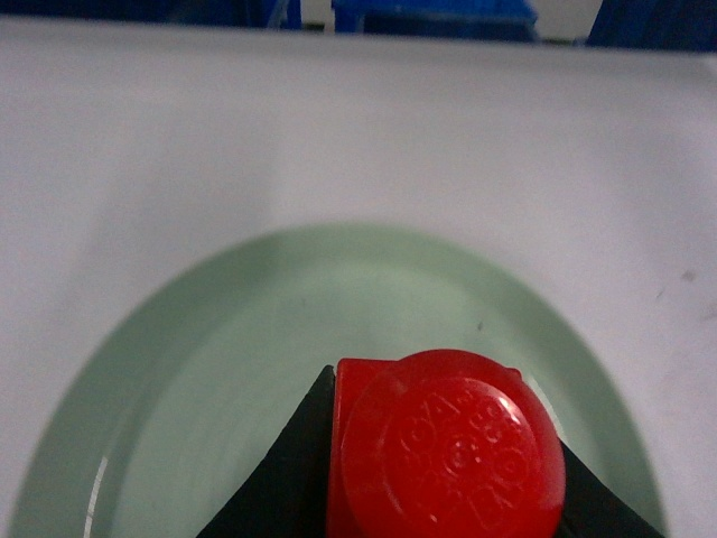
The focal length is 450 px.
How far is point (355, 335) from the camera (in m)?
0.173
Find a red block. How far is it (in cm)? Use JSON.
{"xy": [448, 448], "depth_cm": 6.2}
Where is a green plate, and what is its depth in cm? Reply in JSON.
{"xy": [224, 360], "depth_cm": 16.5}
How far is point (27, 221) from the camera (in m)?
0.201
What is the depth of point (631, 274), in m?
0.202
